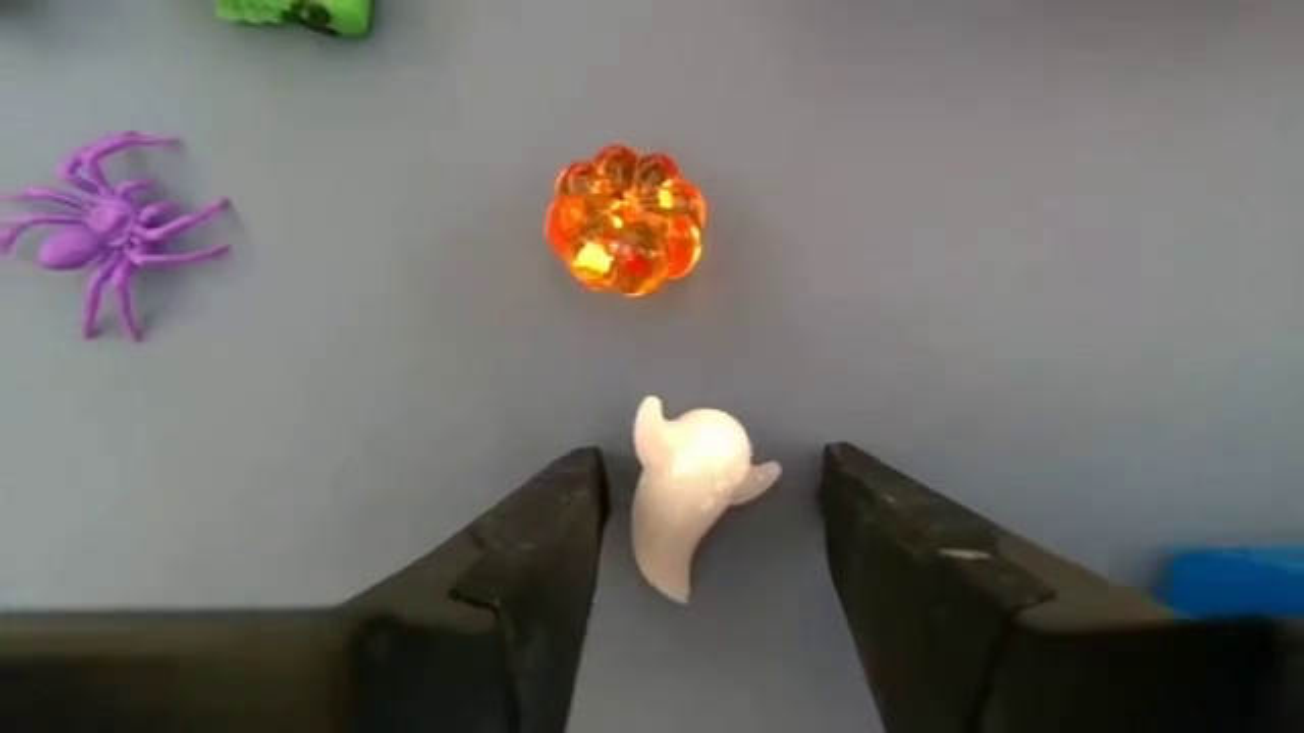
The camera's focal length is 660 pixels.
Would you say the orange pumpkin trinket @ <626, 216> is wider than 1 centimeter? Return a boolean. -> True
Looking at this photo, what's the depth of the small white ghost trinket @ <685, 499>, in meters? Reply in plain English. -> The depth of the small white ghost trinket @ <685, 499> is 0.096 meters.
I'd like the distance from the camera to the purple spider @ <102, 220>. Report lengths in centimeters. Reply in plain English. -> From the lens, the purple spider @ <102, 220> is about 10.0 centimeters away.
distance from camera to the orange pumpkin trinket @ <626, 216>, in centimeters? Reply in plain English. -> The orange pumpkin trinket @ <626, 216> has a depth from the camera of 9.3 centimeters.
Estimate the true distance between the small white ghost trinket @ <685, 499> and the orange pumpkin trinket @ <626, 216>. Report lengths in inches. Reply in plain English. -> The direct distance between the small white ghost trinket @ <685, 499> and the orange pumpkin trinket @ <626, 216> works out to 1.6 inches.
